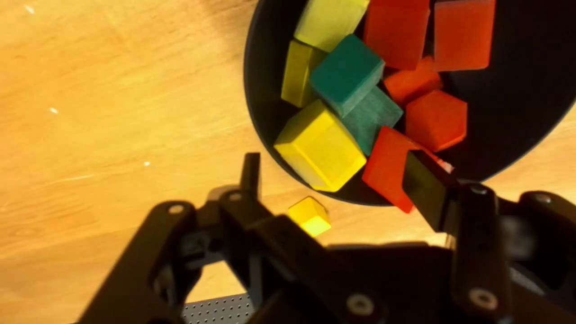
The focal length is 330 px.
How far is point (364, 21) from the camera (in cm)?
20.5
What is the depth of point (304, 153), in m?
0.185
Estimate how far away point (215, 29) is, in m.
0.212
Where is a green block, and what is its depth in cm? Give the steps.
Pixel: (346, 72)
Opposite edges: (322, 100), (371, 49)
Size in pixels = sqrt((371 - 322)^2 + (100 - 49)^2) = 71 px
Real size ≈ 3.8 cm
Distance = focal length * real size / size in pixels = 330 * 3.8 / 71 = 17.7 cm
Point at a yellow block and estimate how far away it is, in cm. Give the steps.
Pixel: (326, 150)
Opposite edges: (291, 118), (349, 180)
Size in pixels = sqrt((349 - 291)^2 + (180 - 118)^2) = 85 px
Real size ≈ 5.2 cm
Distance = focal length * real size / size in pixels = 330 * 5.2 / 85 = 20.2 cm
